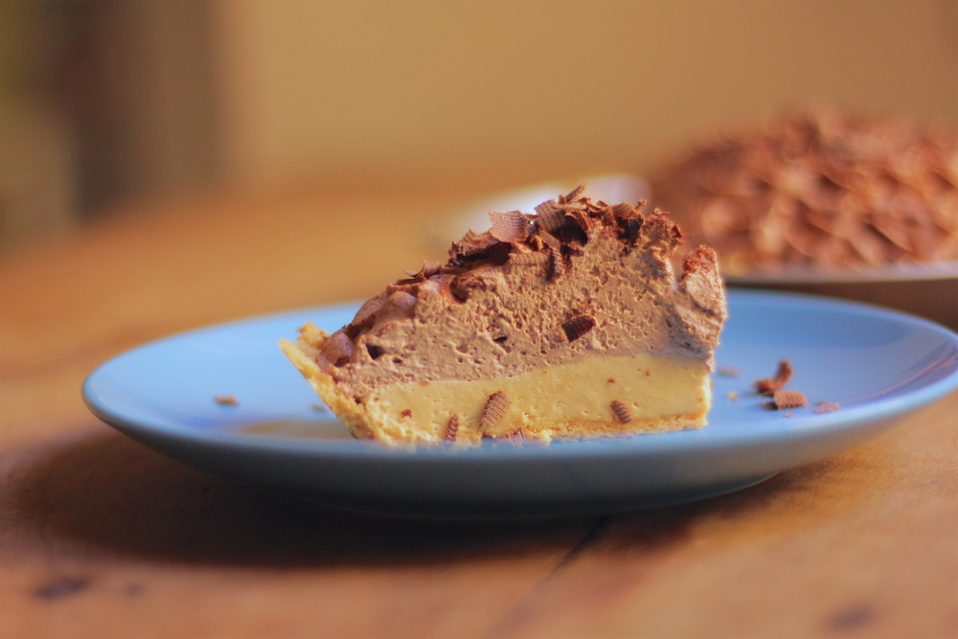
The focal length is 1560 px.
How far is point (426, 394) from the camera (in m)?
0.386
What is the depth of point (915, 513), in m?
0.349
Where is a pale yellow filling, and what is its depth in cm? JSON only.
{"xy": [551, 401], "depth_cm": 39.2}
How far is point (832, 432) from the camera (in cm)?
32.8
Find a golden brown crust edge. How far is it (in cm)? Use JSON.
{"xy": [325, 379], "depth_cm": 37.9}
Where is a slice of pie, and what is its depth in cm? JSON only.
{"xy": [530, 332], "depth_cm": 38.9}
